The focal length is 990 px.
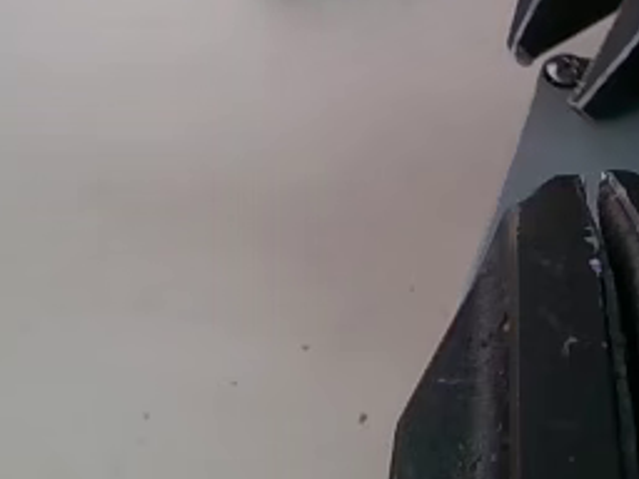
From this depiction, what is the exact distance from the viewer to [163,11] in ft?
0.951

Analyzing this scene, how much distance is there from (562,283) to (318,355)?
143mm

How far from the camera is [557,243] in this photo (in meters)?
0.075

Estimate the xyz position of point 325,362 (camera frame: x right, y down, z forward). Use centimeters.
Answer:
(0.2, 2.5, 21.0)

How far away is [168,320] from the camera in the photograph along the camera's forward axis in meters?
0.226

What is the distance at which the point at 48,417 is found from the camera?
22.0 centimetres

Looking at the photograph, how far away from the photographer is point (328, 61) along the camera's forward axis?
26.5 centimetres

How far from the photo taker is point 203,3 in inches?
11.36

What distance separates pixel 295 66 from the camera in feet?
0.872

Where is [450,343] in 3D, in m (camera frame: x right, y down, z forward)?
(0.010, 0.007, 0.072)

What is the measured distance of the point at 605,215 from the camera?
0.084 m

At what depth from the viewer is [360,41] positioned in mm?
267

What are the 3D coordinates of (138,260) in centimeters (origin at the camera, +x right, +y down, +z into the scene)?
(-4.1, 0.4, 23.8)

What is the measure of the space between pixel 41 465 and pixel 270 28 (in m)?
0.127
